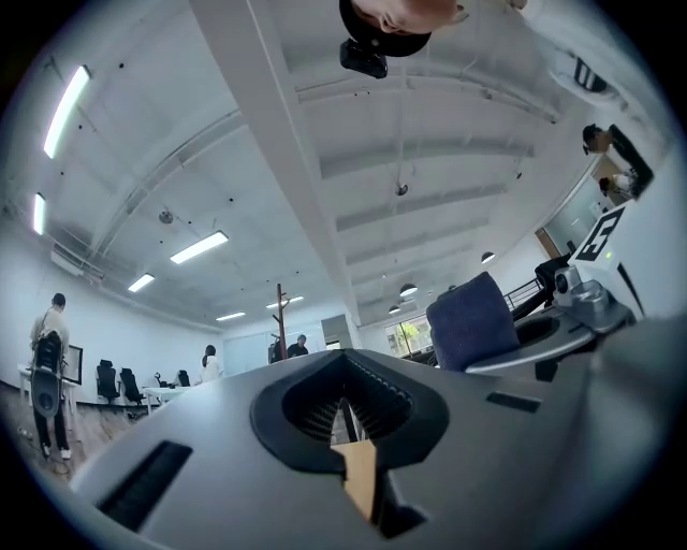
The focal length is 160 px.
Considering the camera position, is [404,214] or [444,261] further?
[444,261]

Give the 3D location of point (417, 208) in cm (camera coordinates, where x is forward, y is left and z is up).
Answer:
(334.4, -169.6, 145.2)

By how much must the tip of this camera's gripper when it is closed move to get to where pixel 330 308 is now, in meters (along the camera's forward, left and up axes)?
(5.071, 0.386, -1.100)

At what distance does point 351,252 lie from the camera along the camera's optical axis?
4423 millimetres

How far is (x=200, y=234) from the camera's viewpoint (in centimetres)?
253.0

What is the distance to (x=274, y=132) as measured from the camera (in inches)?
24.97

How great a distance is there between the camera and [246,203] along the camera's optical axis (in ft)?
7.875

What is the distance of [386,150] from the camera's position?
2219 millimetres

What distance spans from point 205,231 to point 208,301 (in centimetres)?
327.8

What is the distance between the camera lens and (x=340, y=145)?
6.616 feet

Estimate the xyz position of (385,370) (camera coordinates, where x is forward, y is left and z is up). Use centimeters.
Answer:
(7.6, -2.3, -5.1)

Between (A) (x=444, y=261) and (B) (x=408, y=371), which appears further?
(A) (x=444, y=261)

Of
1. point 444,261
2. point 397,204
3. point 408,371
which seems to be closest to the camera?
point 408,371

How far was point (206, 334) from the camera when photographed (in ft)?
14.708

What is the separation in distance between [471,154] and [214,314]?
8.180 meters

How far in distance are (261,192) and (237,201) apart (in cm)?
43.3

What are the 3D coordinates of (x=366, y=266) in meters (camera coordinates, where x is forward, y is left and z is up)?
(4.947, -0.760, 0.194)

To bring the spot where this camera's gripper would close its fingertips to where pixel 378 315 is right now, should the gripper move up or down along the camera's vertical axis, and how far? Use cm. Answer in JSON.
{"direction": "down", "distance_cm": 157.4}

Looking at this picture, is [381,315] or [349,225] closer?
[349,225]

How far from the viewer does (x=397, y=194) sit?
2051 mm

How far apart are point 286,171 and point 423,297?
6720 millimetres

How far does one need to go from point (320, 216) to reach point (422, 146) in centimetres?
244.7

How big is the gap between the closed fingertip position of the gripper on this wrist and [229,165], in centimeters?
275.6

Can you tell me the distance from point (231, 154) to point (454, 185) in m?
4.331

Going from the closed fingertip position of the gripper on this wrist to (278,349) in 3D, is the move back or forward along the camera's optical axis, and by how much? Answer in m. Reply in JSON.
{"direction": "forward", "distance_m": 0.854}

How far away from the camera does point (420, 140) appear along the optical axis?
2.041 metres

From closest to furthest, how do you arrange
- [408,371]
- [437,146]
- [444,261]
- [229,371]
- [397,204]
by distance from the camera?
1. [408,371]
2. [437,146]
3. [397,204]
4. [229,371]
5. [444,261]
